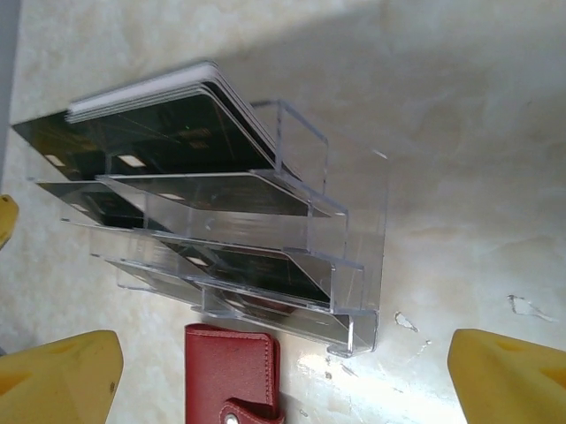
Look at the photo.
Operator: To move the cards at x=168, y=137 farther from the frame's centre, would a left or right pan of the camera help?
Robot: Right.
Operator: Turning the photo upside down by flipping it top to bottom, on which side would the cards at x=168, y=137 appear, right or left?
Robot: Left.
